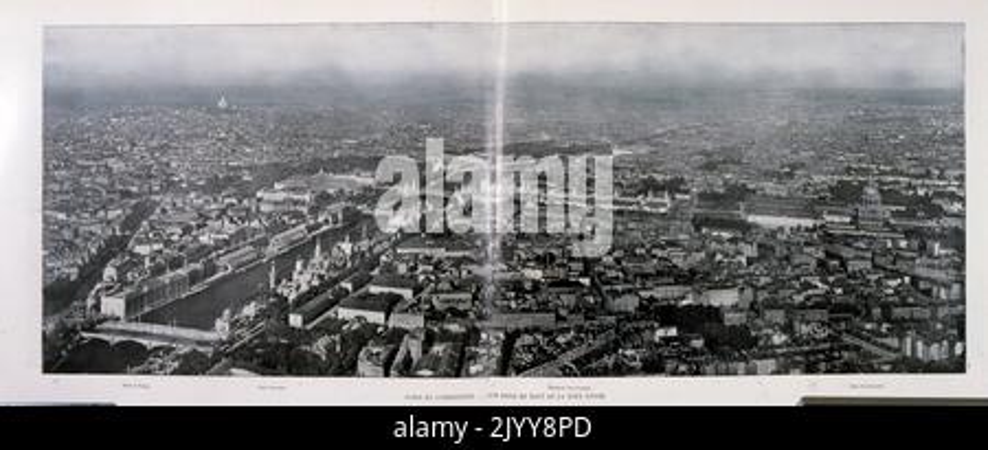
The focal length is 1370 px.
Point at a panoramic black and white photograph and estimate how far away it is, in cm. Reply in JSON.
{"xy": [506, 200], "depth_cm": 89.3}
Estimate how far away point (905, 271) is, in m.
0.899
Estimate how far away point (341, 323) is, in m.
0.896
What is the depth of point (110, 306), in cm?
89.9
